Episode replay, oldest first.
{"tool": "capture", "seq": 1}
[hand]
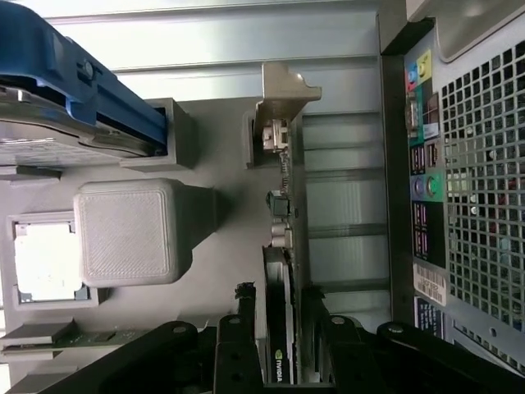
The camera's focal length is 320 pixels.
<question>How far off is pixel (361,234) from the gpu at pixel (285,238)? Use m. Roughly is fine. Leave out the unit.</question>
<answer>0.10</answer>
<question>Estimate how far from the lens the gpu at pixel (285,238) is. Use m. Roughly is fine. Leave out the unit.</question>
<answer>0.15</answer>
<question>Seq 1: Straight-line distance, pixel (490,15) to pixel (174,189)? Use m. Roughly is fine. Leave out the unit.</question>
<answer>0.16</answer>
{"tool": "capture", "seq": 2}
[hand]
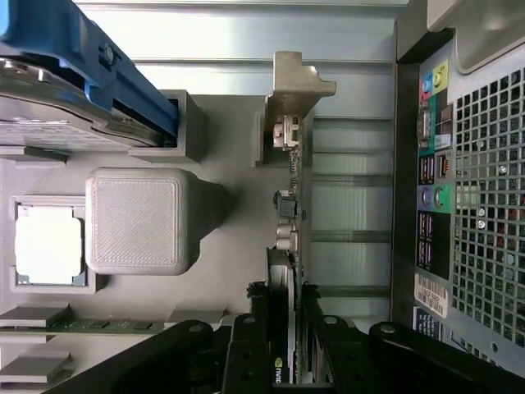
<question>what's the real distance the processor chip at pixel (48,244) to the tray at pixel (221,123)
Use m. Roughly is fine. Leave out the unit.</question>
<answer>0.14</answer>
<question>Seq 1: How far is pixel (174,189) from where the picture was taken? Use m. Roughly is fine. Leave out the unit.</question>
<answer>0.09</answer>
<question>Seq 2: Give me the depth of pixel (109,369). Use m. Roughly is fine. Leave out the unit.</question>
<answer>0.08</answer>
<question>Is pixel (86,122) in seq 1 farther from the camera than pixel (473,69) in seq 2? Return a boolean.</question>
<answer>False</answer>
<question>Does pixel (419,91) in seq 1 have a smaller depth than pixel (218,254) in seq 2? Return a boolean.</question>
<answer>True</answer>
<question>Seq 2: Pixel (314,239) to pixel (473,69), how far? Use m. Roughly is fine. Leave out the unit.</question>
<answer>0.13</answer>
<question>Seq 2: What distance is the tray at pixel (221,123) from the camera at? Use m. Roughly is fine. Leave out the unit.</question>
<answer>0.22</answer>
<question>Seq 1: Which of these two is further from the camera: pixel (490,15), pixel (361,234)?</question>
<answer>pixel (361,234)</answer>
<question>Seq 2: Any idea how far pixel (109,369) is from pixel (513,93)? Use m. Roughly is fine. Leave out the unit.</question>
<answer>0.17</answer>
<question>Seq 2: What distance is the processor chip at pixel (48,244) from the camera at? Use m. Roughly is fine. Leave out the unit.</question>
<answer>0.21</answer>
